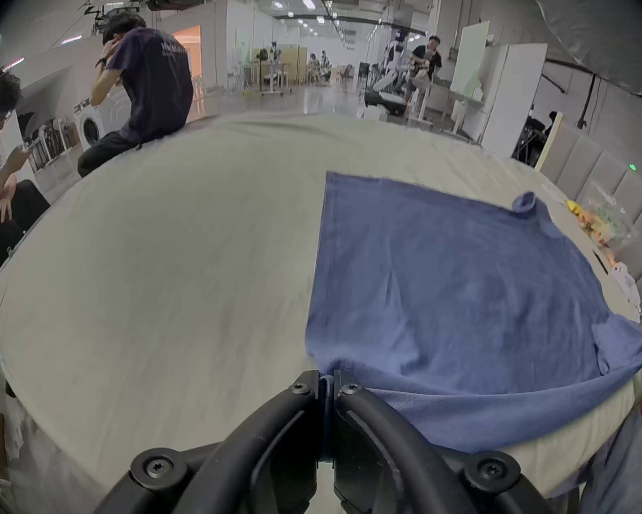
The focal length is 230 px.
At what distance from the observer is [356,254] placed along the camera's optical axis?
28.4cm

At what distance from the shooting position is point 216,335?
19.8cm

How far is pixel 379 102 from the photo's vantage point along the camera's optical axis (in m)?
3.167

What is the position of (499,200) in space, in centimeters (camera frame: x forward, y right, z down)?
(46.4, 44.5, -15.1)

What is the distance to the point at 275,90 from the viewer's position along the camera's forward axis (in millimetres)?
4549

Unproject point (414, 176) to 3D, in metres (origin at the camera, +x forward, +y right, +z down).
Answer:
(0.471, 0.206, -0.182)

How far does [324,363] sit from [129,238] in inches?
13.71

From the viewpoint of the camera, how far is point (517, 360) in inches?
7.36

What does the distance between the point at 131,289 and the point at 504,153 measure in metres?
3.397

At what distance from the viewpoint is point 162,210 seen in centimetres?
33.9

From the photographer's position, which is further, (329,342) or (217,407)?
(329,342)

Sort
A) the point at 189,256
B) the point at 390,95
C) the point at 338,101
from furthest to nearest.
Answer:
the point at 338,101, the point at 390,95, the point at 189,256

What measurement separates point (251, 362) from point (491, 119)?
12.783ft

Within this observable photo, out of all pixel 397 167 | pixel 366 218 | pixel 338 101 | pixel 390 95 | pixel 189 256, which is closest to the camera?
pixel 189 256

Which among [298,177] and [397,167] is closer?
[298,177]

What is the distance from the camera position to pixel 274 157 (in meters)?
0.489

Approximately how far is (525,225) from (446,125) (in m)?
4.339

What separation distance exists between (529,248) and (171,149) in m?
0.959

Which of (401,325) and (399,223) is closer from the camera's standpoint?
(401,325)

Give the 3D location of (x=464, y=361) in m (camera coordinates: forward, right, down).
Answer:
(0.191, 0.145, 0.104)

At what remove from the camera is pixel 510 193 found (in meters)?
0.516

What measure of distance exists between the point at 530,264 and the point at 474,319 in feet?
0.733

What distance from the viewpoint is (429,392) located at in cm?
16.9
